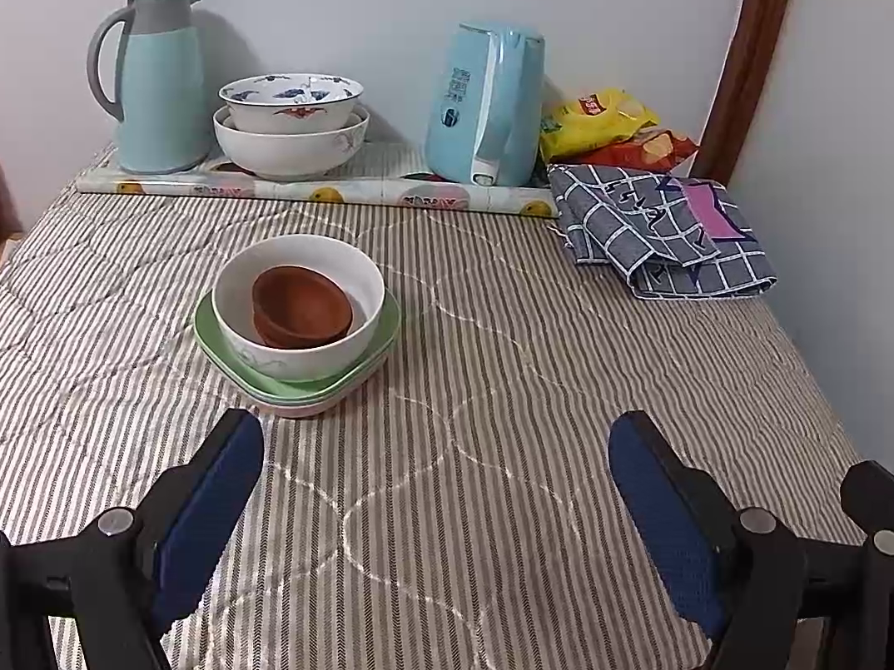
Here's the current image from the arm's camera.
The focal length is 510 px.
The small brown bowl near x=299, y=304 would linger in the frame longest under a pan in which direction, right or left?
left
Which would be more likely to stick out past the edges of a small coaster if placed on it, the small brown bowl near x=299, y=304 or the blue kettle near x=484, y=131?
the blue kettle
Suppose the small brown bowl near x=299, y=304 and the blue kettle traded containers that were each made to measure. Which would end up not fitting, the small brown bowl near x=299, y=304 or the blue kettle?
the blue kettle
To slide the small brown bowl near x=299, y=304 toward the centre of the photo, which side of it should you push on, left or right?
left
